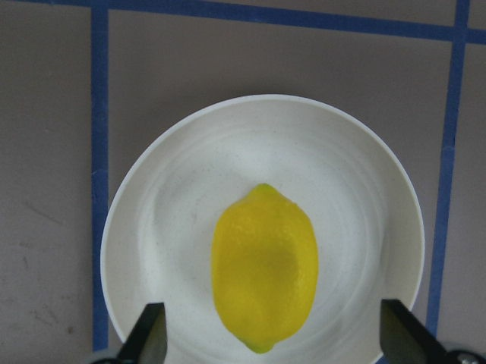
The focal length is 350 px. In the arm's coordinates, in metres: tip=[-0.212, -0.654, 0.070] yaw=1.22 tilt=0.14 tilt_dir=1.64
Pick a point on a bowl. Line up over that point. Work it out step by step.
Bowl: at (298, 144)
Going straight down, the gripper lands at: (263, 294)
Error right in the image ≈ 0.033 m
Error up in the image ≈ 0.077 m
Image right, in the arm's axes = (cos(yaw), sin(yaw)) = (cos(1.22), sin(1.22)) = (0.344, 0.939)
Image up, in the arm's axes = (-sin(yaw), cos(yaw)) = (-0.939, 0.344)
Move = error right × image right + error up × image up = 0.033 × (0.344, 0.939) + 0.077 × (-0.939, 0.344) = (-0.061, 0.057) m
Target = tip + move = (-0.212, -0.654) + (-0.061, 0.057) = (-0.273, -0.597) m
Length of the move = √((-0.061)² + 0.057²) = 0.083 m
Lined up before the move (within 0.02 m)? 0.083 ≥ 0.02, so no
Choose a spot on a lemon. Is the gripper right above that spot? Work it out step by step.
Lemon: at (263, 250)
Going straight down, the gripper lands at: (263, 294)
Error right in the image ≈ 0.001 m
Error up in the image ≈ 0.022 m
Image right, in the arm's axes = (cos(yaw), sin(yaw)) = (cos(1.22), sin(1.22)) = (0.344, 0.939)
Image up, in the arm's axes = (-sin(yaw), cos(yaw)) = (-0.939, 0.344)
Move = error right × image right + error up × image up = 0.001 × (0.344, 0.939) + 0.022 × (-0.939, 0.344) = (-0.020, 0.009) m
Target = tip + move = (-0.212, -0.654) + (-0.020, 0.009) = (-0.232, -0.645) m
Length of the move = √((-0.020)² + 0.009²) = 0.022 m
Lined up (within 0.02 m)? 0.022 ≥ 0.02, so no
